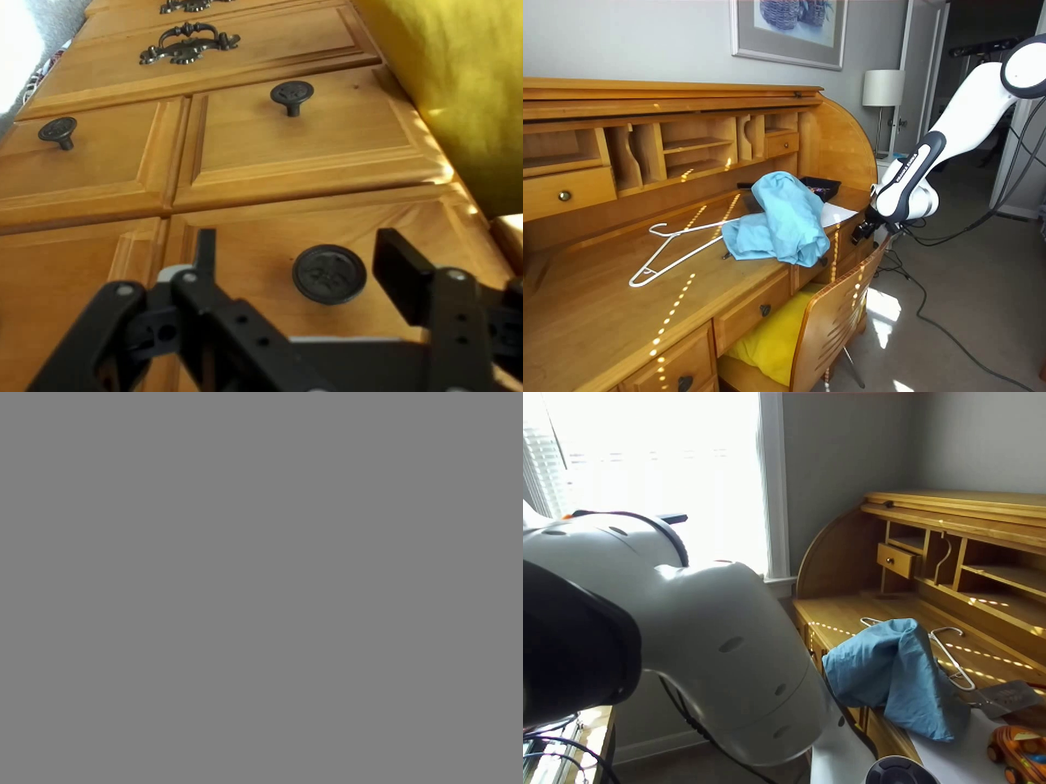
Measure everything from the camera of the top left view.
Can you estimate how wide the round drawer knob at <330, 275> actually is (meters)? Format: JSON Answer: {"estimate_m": 0.032}
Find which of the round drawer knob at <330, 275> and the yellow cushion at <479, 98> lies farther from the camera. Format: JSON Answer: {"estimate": "yellow cushion"}
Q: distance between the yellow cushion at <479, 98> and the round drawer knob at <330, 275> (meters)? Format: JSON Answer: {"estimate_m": 0.182}
